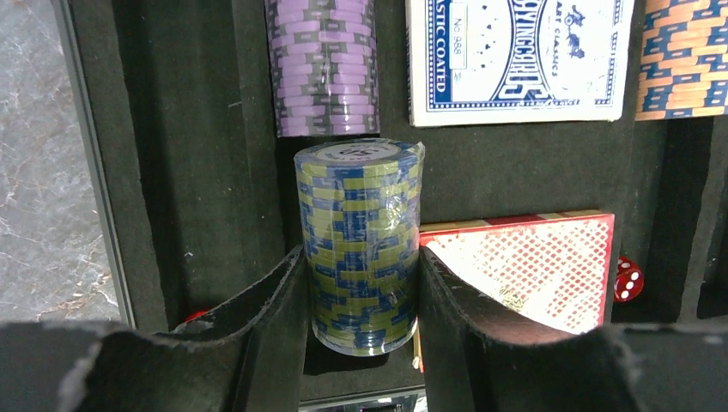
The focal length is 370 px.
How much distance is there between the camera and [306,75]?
0.405 ft

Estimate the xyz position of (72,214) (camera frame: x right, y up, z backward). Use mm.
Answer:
(-155, -4, -192)

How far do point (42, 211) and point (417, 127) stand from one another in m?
0.195

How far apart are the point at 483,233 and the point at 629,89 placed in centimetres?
8.9

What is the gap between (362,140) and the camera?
13.2 centimetres

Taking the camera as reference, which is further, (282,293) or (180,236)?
(180,236)

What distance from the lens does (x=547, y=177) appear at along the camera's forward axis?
6.35 inches

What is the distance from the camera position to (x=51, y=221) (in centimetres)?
19.1

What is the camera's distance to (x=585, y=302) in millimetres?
170

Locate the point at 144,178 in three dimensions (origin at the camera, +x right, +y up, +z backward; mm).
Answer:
(-86, 11, -141)

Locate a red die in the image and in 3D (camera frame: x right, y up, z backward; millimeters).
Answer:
(627, 279), at (131, -37, -187)

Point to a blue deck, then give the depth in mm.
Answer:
[515,60], 142 mm

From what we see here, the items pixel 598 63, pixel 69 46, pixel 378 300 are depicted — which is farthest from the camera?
pixel 598 63

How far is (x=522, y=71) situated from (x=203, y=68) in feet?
0.422

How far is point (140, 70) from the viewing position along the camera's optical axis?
14.1cm

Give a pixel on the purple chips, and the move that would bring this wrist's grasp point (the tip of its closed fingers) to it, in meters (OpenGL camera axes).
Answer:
(322,69), offset (-0.014, 0.064, 0.026)

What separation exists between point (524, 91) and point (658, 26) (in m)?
0.063

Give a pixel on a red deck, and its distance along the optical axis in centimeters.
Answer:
[532, 266], 16.1 centimeters

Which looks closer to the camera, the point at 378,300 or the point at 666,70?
the point at 378,300

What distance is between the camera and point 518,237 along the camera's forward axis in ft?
0.512

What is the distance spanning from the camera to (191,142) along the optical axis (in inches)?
6.22
